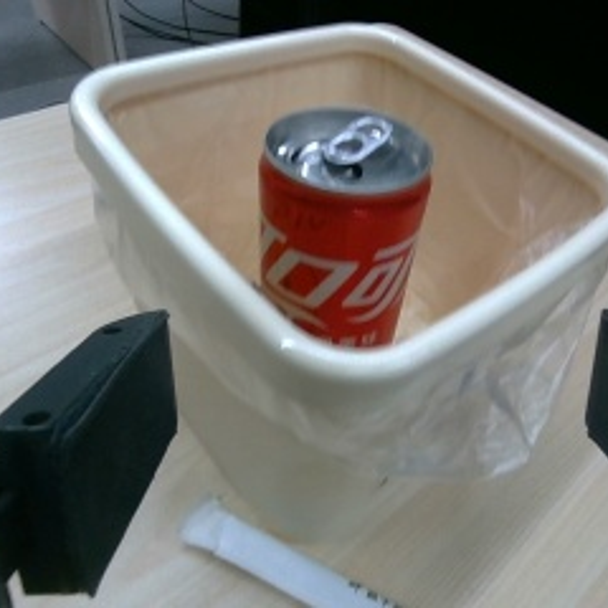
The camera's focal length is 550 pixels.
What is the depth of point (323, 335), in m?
0.20
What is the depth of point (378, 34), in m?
0.25
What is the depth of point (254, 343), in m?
0.14
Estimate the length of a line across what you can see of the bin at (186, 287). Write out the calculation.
Physical size ≈ 19.5 cm
Opposite edges: (293, 34), (480, 475)
Apparent size = √((480 − 293)² + (475 − 34)²) = 479 px
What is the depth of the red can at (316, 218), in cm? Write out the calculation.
Physical size ≈ 5.1 cm
Opposite edges: (262, 205), (414, 243)
Apparent size = √((414 − 262)² + (243 − 205)²) = 157 px
Depth = focal length × physical size / apparent size = 550 × 5.1 / 157 = 17.9 cm
